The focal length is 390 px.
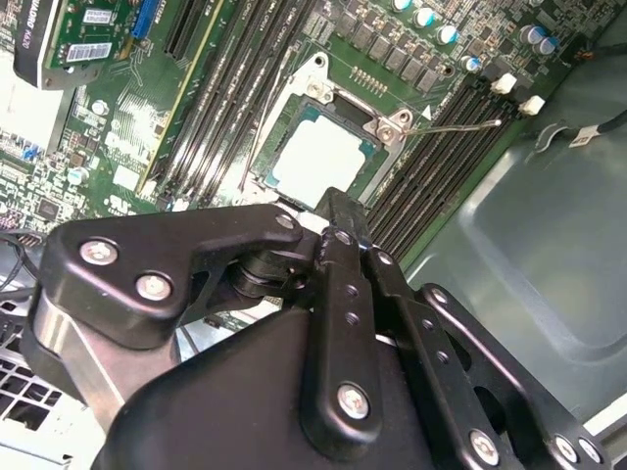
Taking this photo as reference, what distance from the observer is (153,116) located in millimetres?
220

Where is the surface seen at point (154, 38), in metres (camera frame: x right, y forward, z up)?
(-0.083, 0.203, 0.103)

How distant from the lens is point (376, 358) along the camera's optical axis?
0.244ft

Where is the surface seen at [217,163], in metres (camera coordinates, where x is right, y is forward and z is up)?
(-0.057, 0.231, 0.042)

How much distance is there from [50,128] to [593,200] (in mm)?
277

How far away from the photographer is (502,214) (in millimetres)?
215

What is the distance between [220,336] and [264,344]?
0.255m

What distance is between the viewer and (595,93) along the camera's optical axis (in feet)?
0.622

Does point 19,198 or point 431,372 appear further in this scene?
point 19,198

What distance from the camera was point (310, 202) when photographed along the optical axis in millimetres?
236

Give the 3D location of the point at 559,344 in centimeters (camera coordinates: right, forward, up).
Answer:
(9.4, 14.6, -4.2)

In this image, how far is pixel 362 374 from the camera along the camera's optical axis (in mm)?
68

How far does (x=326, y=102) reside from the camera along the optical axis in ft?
0.703

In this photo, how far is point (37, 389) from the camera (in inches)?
9.75

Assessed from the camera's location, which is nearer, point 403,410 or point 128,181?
point 403,410

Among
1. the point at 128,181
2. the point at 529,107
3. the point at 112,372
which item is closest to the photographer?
the point at 112,372

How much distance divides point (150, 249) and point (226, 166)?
0.535 feet

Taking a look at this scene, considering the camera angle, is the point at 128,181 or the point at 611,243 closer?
the point at 611,243

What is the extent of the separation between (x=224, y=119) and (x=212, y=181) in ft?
0.126

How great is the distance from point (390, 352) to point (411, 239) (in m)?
0.173

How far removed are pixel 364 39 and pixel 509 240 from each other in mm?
128

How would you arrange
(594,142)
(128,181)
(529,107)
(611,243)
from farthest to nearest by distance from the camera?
(128,181), (529,107), (594,142), (611,243)

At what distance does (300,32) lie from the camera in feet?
0.660
